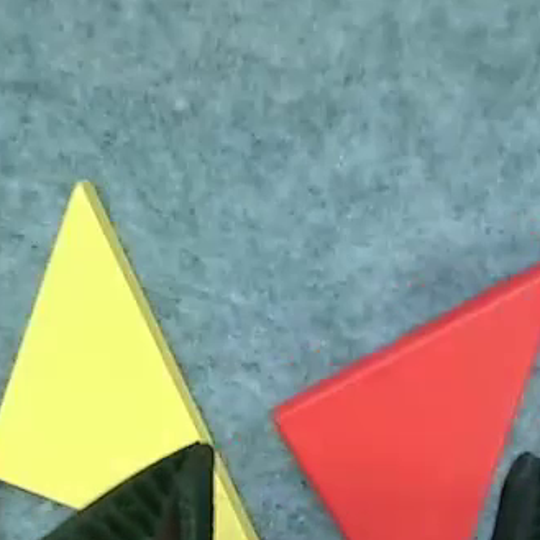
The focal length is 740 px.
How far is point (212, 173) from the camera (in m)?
0.15
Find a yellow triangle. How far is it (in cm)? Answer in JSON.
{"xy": [97, 404], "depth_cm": 15.8}
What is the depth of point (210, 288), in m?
0.16
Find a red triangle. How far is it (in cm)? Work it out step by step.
Pixel: (399, 437)
Edges: (304, 392), (496, 459)
Size in the image = √((496 − 304)² + (459 − 392)²) = 203 px
Actual size ≈ 4.1 cm
Depth = focal length × actual size / size in the image = 740 × 4.1 / 203 = 14.9 cm
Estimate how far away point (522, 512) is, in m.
0.10
